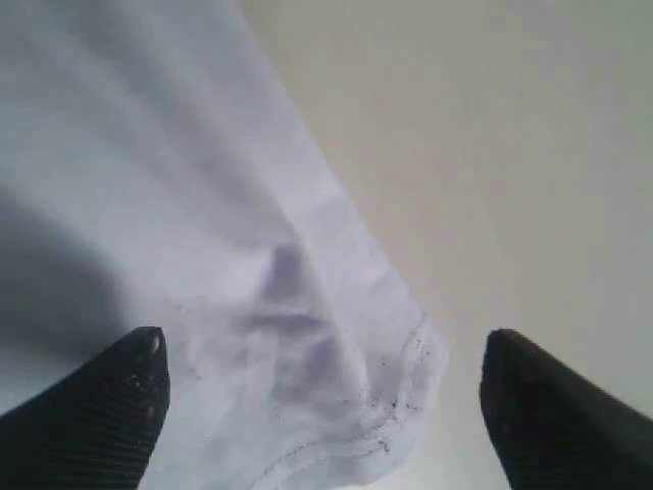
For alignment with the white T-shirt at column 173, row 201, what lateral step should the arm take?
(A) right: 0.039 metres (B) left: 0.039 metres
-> (B)
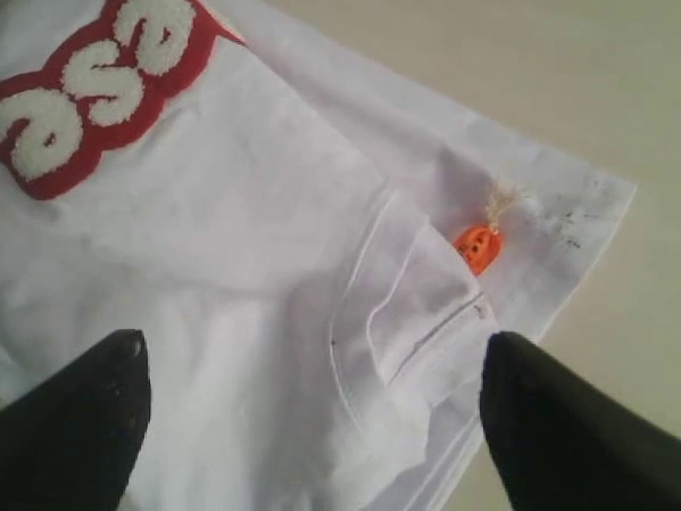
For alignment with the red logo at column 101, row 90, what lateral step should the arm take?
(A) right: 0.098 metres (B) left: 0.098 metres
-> (B)
